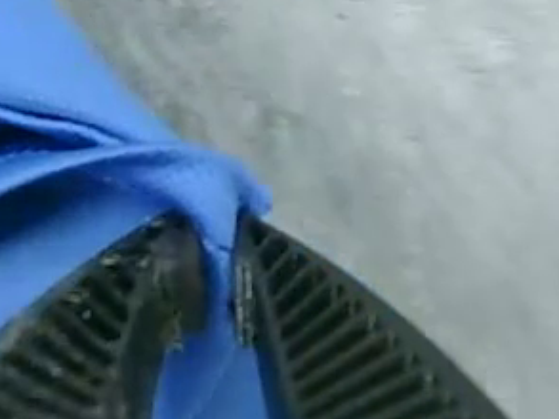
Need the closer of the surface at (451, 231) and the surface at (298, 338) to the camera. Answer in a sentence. The surface at (298, 338) is nearer.
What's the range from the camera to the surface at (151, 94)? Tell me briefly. 26.2 centimeters or so.
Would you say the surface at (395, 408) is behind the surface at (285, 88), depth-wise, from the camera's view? No
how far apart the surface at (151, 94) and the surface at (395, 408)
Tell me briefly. Estimated: 18.2 centimeters.
